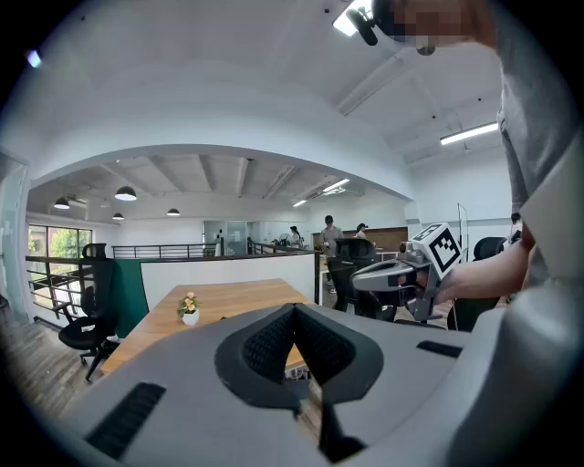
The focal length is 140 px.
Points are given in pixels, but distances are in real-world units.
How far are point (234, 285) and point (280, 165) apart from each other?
13.473ft

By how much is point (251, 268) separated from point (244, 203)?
5515 mm

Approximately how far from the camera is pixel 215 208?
5823 mm

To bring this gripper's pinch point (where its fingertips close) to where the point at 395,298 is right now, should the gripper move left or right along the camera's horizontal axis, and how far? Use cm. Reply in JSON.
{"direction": "right", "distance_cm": 17.6}

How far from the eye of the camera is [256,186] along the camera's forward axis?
19.592 ft

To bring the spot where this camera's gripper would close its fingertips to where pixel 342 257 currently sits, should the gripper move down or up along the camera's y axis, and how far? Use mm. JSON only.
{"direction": "down", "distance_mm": 125}

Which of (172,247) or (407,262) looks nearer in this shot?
(407,262)

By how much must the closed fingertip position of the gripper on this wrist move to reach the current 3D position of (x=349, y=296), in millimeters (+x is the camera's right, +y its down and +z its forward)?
(483, 472, 933)

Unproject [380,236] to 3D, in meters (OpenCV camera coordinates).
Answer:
(2.877, 0.079, 4.012)

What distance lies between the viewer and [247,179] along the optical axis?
5.12 meters

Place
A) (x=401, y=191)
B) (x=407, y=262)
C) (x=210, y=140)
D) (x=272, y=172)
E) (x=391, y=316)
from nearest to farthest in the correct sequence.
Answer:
(x=407, y=262) < (x=391, y=316) < (x=210, y=140) < (x=401, y=191) < (x=272, y=172)

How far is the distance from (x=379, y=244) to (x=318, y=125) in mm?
3873

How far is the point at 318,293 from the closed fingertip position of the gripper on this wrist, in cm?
169.4

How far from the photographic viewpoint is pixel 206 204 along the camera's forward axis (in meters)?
5.66

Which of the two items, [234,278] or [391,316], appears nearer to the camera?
[391,316]

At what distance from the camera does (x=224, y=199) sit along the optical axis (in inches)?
233.80

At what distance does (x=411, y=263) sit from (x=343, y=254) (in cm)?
81.7

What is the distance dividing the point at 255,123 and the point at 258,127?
0.230 ft

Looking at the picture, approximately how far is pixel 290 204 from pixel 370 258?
18.210ft

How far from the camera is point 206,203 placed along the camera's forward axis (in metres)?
5.66

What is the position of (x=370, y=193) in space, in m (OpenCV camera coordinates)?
(2.759, -1.420, 4.340)

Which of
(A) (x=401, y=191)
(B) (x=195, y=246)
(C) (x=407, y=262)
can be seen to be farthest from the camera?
(B) (x=195, y=246)

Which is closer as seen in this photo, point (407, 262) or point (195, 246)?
point (407, 262)

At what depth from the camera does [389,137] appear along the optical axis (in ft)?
7.94

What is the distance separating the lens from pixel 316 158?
171.7cm

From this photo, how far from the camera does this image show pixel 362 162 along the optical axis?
83.56 inches

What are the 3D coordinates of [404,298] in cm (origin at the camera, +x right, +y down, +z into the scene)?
(19.4, 11.1, 18.4)
